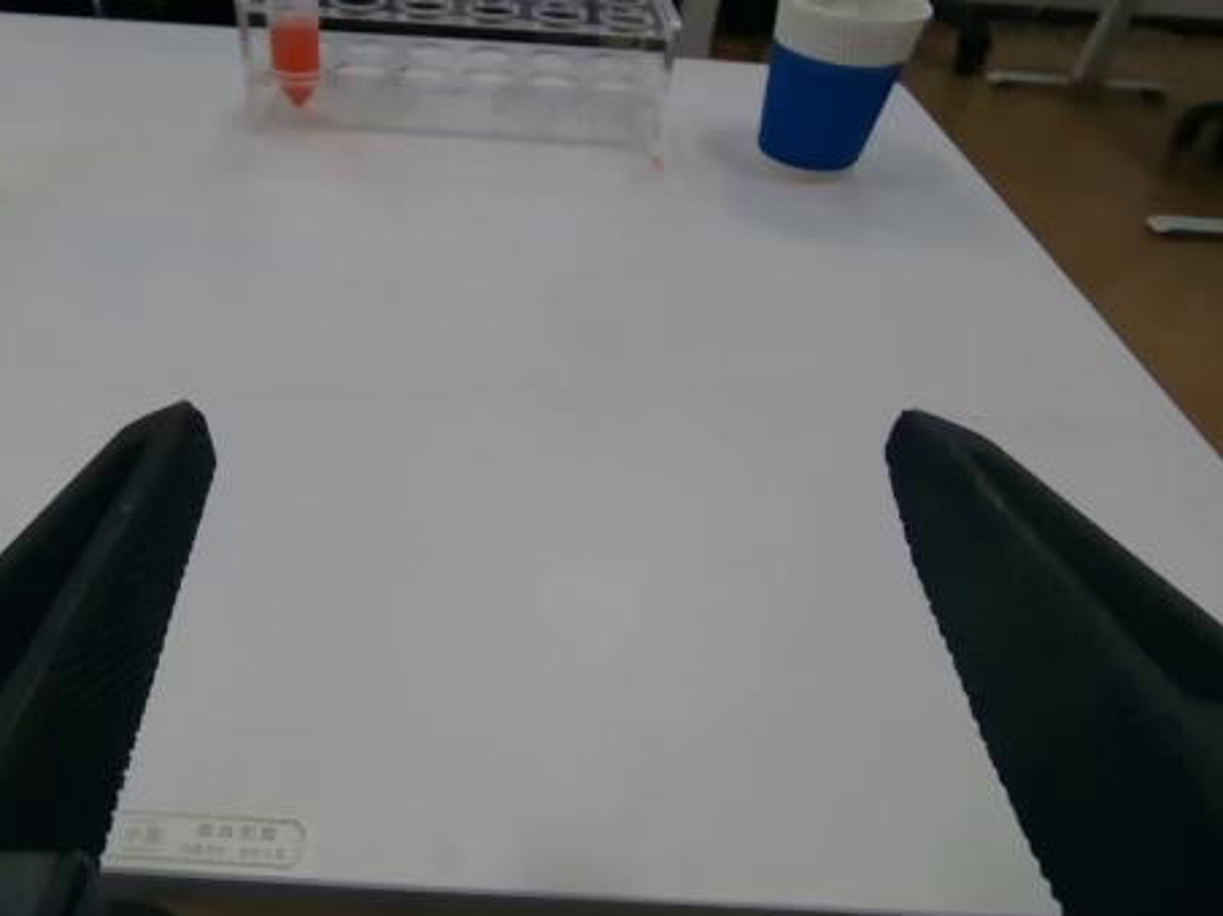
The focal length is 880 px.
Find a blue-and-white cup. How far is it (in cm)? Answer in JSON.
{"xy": [849, 22], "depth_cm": 43.1}
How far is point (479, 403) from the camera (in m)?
0.345
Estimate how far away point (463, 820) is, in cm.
22.6
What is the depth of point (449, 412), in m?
0.340
